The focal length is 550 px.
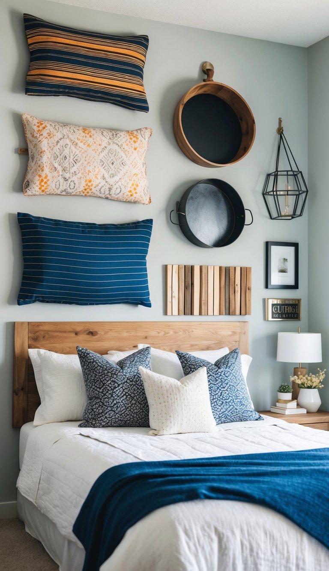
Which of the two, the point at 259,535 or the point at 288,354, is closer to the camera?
the point at 259,535

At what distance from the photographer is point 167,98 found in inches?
144

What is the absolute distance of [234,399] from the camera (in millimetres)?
3062

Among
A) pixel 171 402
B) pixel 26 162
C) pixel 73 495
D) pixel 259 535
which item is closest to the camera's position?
pixel 259 535

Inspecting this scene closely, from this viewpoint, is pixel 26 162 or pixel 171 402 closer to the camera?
pixel 171 402

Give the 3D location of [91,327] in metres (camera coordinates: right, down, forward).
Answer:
(-0.44, 0.25, 3.33)

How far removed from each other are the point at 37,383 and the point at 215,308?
131 centimetres

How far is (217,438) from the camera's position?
2.60 metres

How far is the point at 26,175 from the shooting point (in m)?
3.21

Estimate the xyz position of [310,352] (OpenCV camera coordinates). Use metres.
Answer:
(0.96, 0.44, 3.65)

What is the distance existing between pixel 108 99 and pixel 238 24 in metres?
1.07

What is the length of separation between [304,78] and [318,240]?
122 centimetres

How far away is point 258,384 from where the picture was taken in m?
3.87

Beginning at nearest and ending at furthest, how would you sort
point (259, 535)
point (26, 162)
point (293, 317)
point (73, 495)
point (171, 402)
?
point (259, 535) < point (73, 495) < point (171, 402) < point (26, 162) < point (293, 317)

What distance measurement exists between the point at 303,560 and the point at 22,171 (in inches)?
98.6

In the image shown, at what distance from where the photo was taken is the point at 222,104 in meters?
3.84

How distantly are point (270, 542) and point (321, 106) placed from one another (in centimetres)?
321

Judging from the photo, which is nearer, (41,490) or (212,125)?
(41,490)

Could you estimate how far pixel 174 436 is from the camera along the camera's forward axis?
8.68 ft

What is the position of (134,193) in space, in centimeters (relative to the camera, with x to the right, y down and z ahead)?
(-19, -57, 341)

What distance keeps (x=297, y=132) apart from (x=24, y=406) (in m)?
2.72

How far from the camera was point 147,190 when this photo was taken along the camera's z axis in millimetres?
3492

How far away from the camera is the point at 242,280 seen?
12.6 feet
